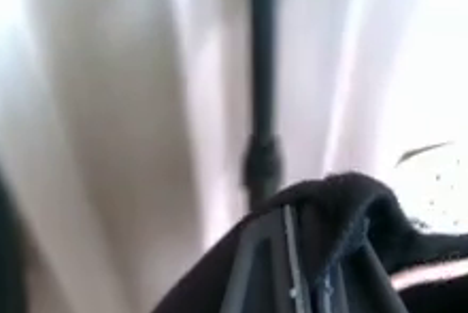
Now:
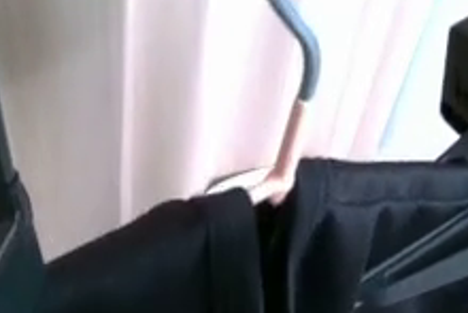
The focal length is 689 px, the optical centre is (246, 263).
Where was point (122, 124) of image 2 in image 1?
[337, 93]
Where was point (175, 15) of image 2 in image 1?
out of view
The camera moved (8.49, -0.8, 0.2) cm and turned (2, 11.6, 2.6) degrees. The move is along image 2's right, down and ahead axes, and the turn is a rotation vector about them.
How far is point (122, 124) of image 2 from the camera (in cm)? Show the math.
Same point in image 1: (337, 93)
Lens distortion: small
Corrected for the turn = (337, 93) rotated by (-2, -11.6, -2.6) degrees = (190, 118)
Disparity in x = 190 - 122 = 68 px
Pixels from centre = 190 - 246 = -56 px
Depth = (focal length * move right - pixels from centre * move ahead) / disparity = (689 * 8.49 - (-56) * 0.2) / 68 = (5849.61 - (-11.2)) / 68 = 5860.81 / 68 = 86.2 cm
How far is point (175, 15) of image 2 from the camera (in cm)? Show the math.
Same point in image 1: out of view, so can't triangulate
Estimated depth ~ 78.0 cm
